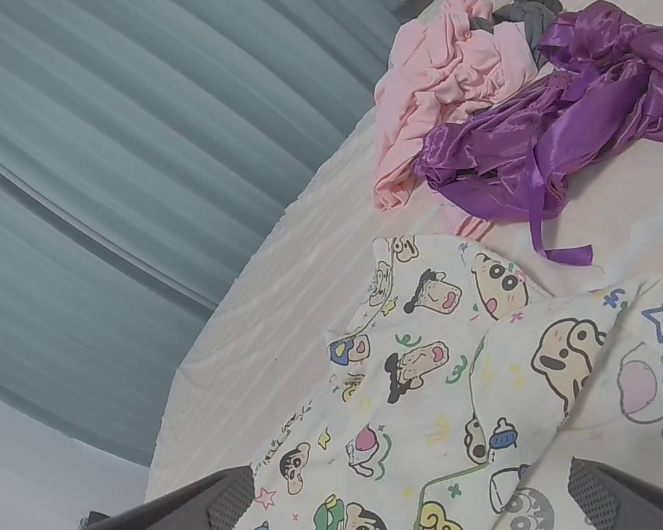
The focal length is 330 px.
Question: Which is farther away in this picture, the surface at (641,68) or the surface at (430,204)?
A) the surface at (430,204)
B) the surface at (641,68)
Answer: A)

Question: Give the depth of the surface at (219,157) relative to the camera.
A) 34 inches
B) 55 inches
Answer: B)

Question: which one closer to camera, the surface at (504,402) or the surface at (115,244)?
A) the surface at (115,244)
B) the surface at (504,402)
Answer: B)

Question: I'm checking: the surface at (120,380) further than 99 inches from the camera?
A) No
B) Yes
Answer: A)

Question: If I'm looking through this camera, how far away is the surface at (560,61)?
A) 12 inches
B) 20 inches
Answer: A)

